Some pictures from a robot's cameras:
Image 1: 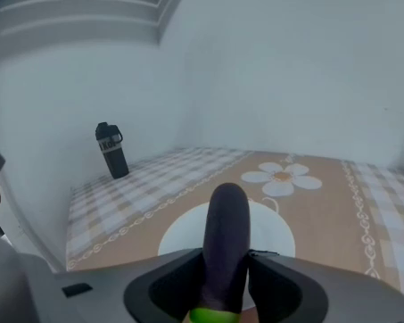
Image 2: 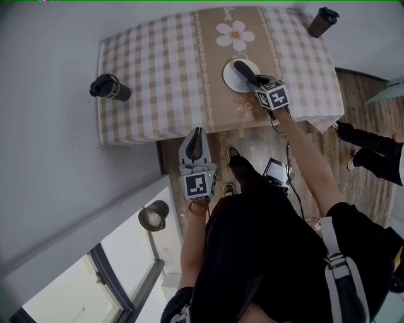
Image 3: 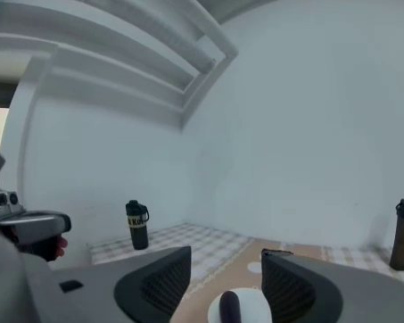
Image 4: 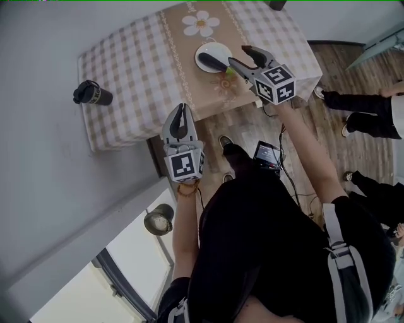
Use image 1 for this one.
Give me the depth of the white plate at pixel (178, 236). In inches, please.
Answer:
around 6 inches
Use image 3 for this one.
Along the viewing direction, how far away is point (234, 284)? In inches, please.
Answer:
around 11 inches
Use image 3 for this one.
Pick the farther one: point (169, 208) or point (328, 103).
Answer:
point (169, 208)
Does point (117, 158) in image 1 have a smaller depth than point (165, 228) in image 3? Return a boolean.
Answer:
true
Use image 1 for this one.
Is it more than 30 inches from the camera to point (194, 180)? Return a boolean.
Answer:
false
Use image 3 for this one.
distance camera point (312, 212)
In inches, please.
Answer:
around 17 inches
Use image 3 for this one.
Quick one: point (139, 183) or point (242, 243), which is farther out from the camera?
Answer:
point (139, 183)
